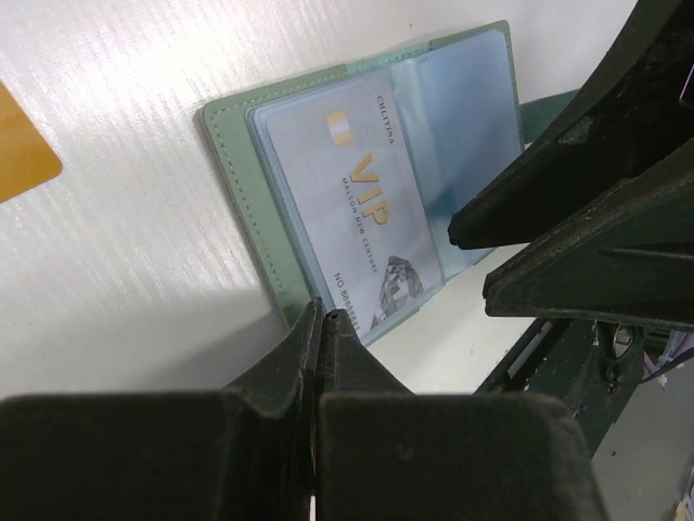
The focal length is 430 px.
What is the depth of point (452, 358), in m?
0.22
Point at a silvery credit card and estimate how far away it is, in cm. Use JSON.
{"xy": [336, 147], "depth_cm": 15.0}
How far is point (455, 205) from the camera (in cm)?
19.1
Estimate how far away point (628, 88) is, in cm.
14.0
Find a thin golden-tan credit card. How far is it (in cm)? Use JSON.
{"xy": [29, 163], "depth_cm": 10.6}
